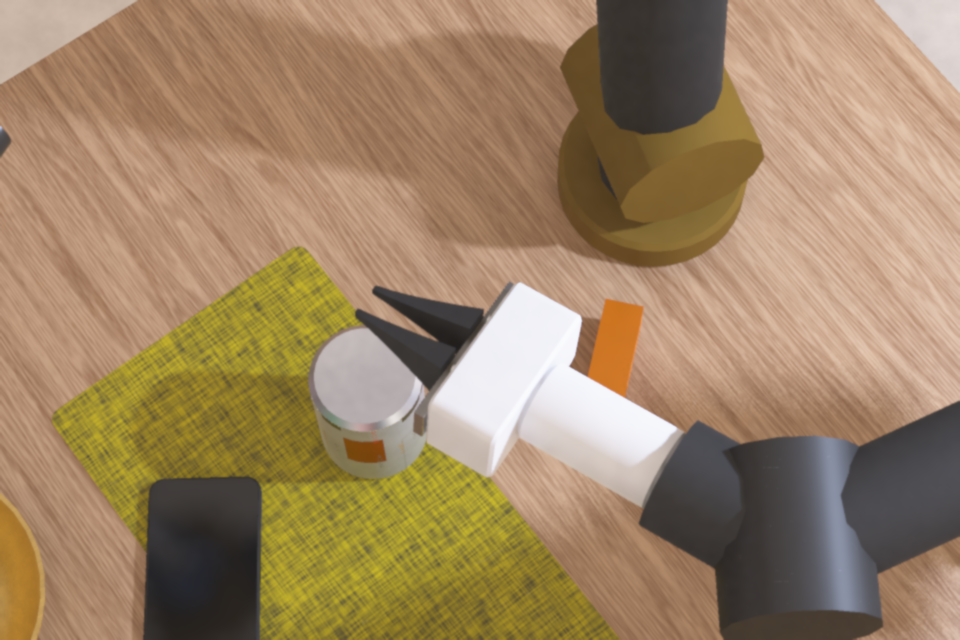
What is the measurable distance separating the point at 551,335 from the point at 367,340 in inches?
12.94

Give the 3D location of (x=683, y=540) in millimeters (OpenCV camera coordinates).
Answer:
(99, 107, 996)

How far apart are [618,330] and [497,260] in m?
0.116

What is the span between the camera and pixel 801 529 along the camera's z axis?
0.965 metres

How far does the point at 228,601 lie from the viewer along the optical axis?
1.378 m

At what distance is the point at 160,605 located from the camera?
1.377 m

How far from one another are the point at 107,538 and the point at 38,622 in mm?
96

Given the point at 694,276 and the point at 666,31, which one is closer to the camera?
the point at 666,31

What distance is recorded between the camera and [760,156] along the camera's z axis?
137.8 cm

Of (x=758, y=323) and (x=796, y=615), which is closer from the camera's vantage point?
(x=796, y=615)

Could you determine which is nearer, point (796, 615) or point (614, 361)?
point (796, 615)

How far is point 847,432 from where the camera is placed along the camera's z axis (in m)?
1.426

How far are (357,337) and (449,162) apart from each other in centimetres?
21.9

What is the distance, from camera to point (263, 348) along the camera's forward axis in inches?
57.25

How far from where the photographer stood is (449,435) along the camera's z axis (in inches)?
40.06

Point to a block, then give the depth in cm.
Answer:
(616, 345), 141.0 cm

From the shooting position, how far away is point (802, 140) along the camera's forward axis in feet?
4.956

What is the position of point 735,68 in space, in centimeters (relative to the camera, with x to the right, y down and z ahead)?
(19.1, -18.8, 153.4)
